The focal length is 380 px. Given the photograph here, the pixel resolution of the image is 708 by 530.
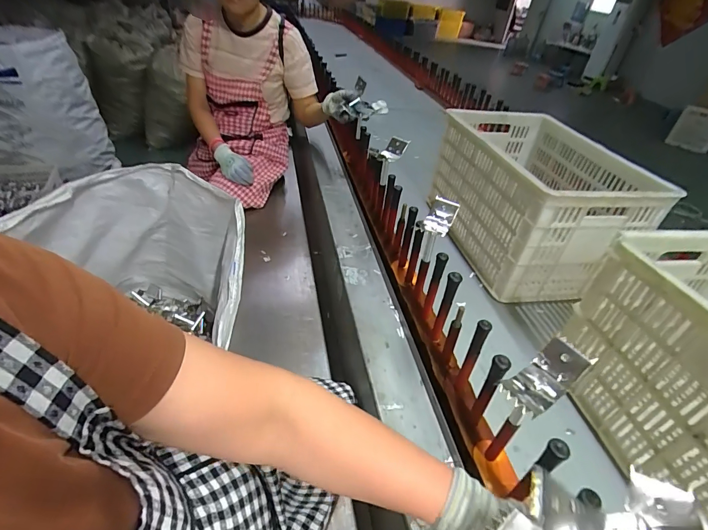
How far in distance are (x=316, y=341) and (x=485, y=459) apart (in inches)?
18.02

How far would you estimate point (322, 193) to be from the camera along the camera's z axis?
1043mm

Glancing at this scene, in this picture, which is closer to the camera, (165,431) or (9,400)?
(9,400)

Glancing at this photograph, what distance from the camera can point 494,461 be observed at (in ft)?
1.647

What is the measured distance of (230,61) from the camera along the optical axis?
104.1cm

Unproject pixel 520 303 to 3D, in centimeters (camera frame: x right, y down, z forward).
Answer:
(34.5, 8.0, 78.5)

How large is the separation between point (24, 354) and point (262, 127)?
115.3 centimetres

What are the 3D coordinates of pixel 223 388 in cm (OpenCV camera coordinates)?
(-10.1, 9.6, 29.2)

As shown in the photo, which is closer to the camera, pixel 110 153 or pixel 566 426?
pixel 566 426

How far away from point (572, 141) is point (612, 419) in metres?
0.626

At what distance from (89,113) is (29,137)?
25.2cm

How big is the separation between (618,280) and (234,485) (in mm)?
578

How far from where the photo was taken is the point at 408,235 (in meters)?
0.802

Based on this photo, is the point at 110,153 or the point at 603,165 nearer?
the point at 603,165

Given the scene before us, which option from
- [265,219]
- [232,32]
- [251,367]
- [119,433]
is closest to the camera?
[119,433]

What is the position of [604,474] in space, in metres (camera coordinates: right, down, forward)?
(0.360, 0.302, 0.545)

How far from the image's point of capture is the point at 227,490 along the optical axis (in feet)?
1.490

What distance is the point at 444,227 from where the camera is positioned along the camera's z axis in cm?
65.1

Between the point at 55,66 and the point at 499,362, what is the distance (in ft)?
6.153

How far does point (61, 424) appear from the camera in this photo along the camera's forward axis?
20.9 cm

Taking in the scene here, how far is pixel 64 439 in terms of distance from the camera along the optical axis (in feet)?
0.694

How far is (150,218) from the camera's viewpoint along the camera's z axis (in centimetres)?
109.6

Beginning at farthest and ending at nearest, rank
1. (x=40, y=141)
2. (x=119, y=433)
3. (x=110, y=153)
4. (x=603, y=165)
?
(x=110, y=153)
(x=40, y=141)
(x=603, y=165)
(x=119, y=433)
